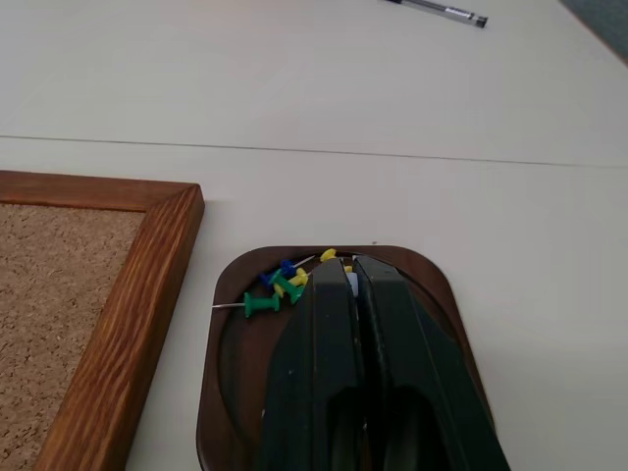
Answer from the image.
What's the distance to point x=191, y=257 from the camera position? 165 mm
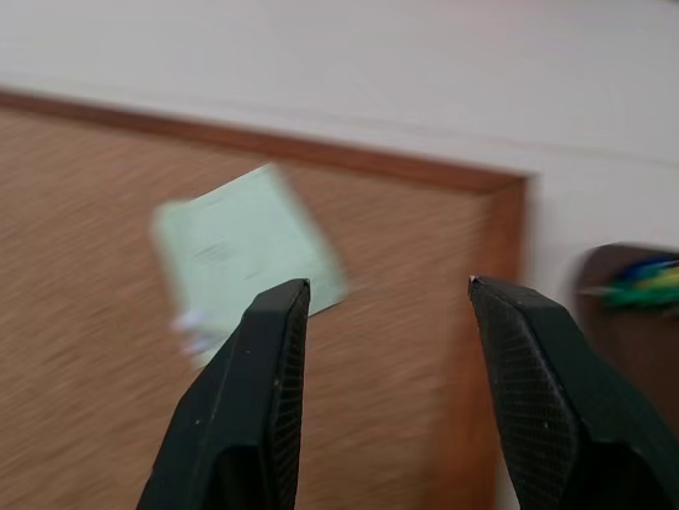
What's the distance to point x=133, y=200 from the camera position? 203 mm
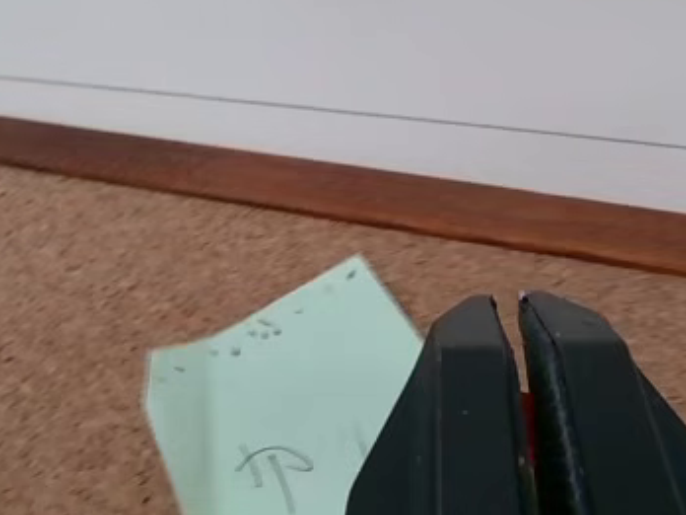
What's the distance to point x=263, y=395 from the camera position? 146 mm
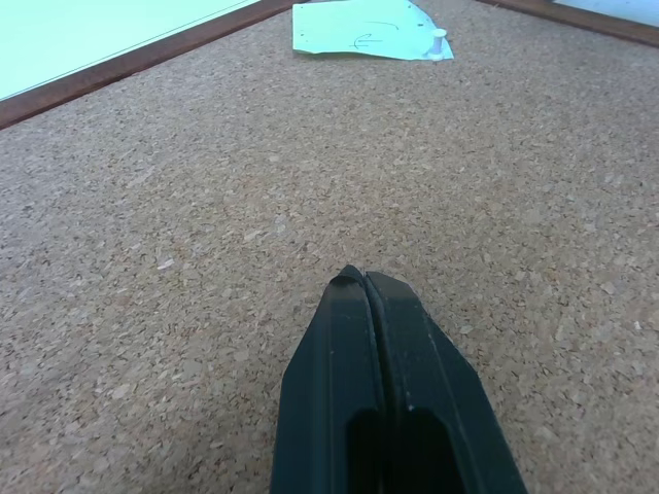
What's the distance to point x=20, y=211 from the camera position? 128 mm
